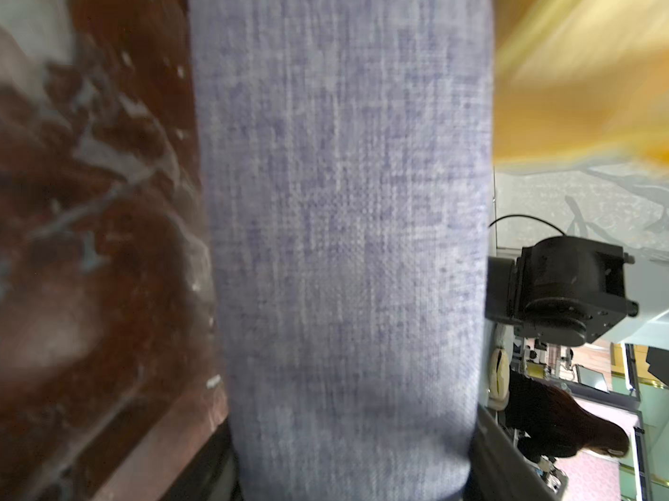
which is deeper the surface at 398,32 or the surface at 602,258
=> That's the surface at 602,258.
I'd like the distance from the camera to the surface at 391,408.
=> Approximately 69 millimetres.
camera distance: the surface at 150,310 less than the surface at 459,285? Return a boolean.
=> False
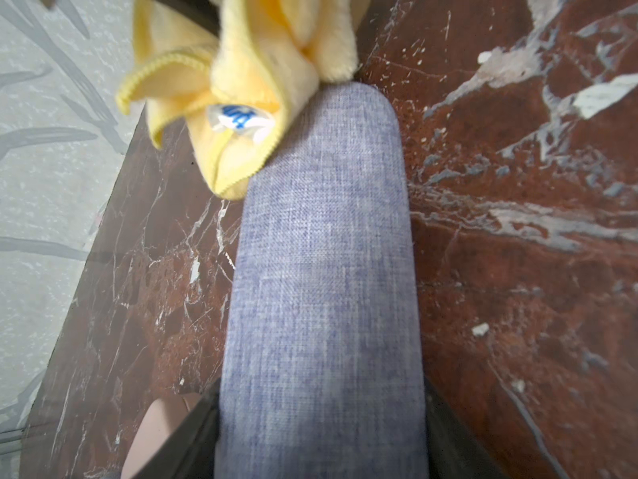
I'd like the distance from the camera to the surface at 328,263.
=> Approximately 83 millimetres.
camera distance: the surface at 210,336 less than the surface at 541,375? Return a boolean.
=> False
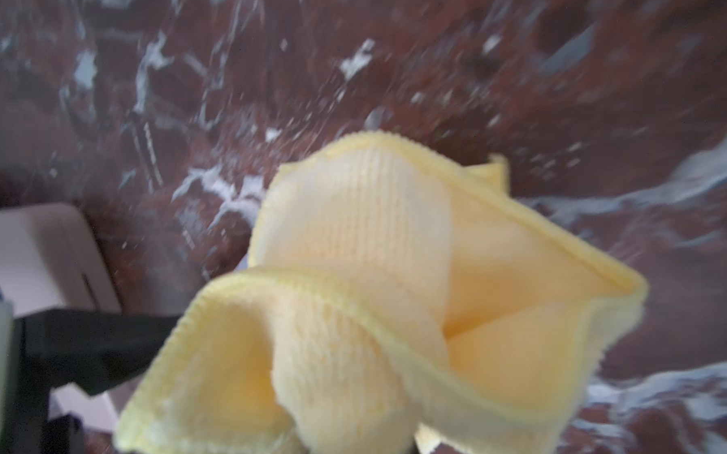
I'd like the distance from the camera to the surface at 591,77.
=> Approximately 95 millimetres.
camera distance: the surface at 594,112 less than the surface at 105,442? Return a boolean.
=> True
